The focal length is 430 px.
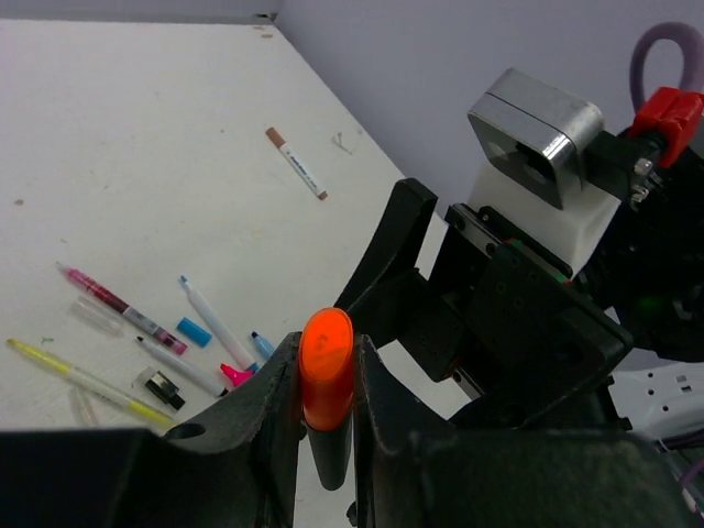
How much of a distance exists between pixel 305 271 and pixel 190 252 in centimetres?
13.1

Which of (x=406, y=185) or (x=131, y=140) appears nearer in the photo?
(x=406, y=185)

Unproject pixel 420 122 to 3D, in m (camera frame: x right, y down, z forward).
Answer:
(0.109, -0.256, 0.756)

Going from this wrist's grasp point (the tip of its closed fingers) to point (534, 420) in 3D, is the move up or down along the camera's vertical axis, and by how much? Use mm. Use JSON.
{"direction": "down", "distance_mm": 30}

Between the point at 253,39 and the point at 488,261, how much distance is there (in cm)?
67.4

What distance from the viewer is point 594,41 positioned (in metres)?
0.59

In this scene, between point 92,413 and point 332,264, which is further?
point 332,264

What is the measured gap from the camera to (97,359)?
0.33m

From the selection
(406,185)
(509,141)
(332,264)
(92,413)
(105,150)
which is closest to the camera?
(509,141)

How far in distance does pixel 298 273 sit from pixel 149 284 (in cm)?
16.3

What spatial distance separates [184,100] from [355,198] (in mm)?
259

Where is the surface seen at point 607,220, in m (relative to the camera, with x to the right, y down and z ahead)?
(0.095, -0.018, 0.162)

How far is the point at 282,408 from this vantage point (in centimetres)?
8.4

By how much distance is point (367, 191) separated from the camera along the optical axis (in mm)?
656

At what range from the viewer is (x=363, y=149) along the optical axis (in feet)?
2.36

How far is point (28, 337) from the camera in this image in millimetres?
308

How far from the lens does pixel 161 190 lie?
0.44m

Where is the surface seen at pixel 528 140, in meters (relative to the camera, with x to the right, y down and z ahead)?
(0.055, -0.041, 0.137)

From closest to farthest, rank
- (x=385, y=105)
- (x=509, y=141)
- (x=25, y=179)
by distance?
1. (x=509, y=141)
2. (x=25, y=179)
3. (x=385, y=105)

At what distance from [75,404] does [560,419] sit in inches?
12.48

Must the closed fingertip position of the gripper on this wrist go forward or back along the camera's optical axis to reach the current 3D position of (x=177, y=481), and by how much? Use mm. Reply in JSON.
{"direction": "back", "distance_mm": 111}

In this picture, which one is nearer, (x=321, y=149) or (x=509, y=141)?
(x=509, y=141)

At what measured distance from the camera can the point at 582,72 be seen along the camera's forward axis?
60.8 centimetres

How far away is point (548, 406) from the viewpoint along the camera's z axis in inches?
5.85

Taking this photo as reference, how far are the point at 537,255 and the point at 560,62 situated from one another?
579 mm

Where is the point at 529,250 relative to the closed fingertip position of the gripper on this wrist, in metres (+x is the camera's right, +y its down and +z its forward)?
(0.077, -0.031, 0.025)

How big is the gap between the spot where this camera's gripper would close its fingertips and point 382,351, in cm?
36.9
